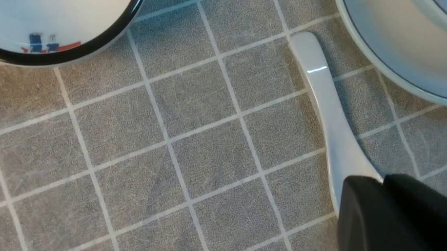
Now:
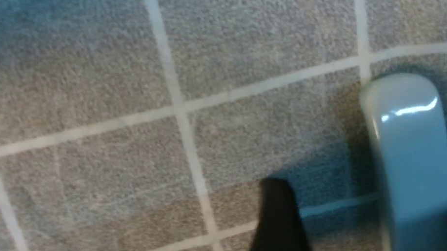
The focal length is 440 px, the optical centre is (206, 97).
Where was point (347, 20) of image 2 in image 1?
[276, 19]
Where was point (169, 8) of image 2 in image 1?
[211, 20]
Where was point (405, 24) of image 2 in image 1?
[298, 18]
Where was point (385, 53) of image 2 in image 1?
[294, 30]
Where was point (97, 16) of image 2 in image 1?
[187, 25]
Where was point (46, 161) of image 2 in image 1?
[170, 80]
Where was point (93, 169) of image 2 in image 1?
[188, 83]
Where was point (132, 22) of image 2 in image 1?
[198, 26]
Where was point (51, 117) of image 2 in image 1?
[172, 63]
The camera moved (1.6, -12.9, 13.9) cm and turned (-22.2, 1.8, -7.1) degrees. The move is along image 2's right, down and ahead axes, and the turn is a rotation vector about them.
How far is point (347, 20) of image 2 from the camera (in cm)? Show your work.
Match in image 1: (276, 19)
Lens distortion: small
Corrected for the turn = (276, 19) rotated by (22.2, -1.8, 7.1) degrees = (294, -168)
Shift in y = -168 − 20 = -188 px
Pixels from centre = -168 − 97 = -265 px
Depth = (focal length × move down − pixels from centre × move ahead) ÷ shift = (440 × (-12.9) − (-265) × 13.9) ÷ (-188) = (-5676 − (-3683.5)) ÷ (-188) = -1992.5 ÷ (-188) = 10.6 cm
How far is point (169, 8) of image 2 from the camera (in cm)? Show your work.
Match in image 1: (211, 20)
Lens distortion: small
Corrected for the turn = (211, 20) rotated by (22.2, -1.8, 7.1) degrees = (220, -178)
Shift in y = -178 − 8 = -186 px
Pixels from centre = -178 − 97 = -275 px
Depth = (focal length × move down − pixels from centre × move ahead) ÷ shift = (440 × (-12.9) − (-275) × 13.9) ÷ (-186) = (-5676 − (-3822.5)) ÷ (-186) = -1853.5 ÷ (-186) = 10.0 cm
